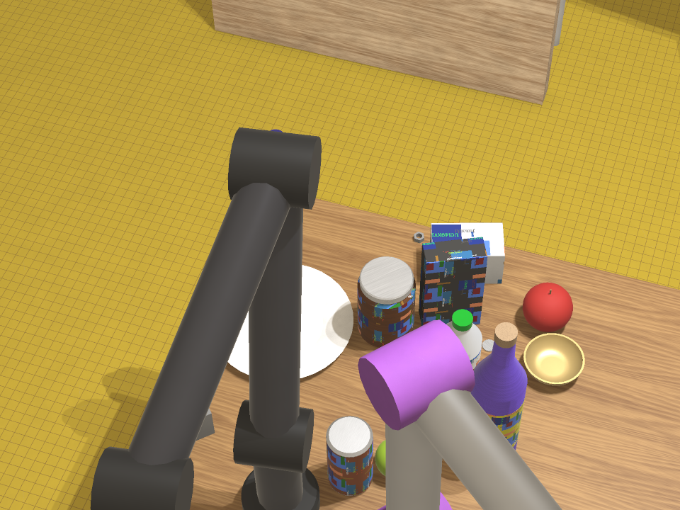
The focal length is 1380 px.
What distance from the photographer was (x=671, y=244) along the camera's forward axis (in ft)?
10.627

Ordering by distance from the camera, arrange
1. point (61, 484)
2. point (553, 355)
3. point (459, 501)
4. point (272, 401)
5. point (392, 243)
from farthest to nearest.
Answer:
point (61, 484), point (392, 243), point (553, 355), point (459, 501), point (272, 401)

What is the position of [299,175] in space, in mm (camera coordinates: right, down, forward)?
(-45, -89, 1553)

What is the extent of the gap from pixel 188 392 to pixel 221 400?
1.979 feet

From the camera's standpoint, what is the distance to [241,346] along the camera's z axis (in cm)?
216.4

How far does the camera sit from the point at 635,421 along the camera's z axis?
81.86 inches

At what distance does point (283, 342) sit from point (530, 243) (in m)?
1.624

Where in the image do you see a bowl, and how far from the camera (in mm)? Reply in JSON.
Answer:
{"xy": [554, 359], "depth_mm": 2144}

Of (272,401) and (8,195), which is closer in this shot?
(272,401)

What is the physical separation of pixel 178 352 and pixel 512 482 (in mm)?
391

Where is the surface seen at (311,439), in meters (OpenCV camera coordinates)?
(-0.039, 0.250, 1.877)

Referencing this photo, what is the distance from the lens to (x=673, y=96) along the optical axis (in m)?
3.529

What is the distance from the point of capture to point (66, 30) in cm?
371.4

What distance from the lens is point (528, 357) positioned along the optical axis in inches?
84.08

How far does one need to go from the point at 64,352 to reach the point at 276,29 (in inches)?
42.06

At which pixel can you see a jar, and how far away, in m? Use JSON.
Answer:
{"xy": [385, 300], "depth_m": 2.064}

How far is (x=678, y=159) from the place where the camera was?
133.83 inches

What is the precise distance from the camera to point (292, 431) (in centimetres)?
180.8

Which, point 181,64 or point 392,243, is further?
point 181,64
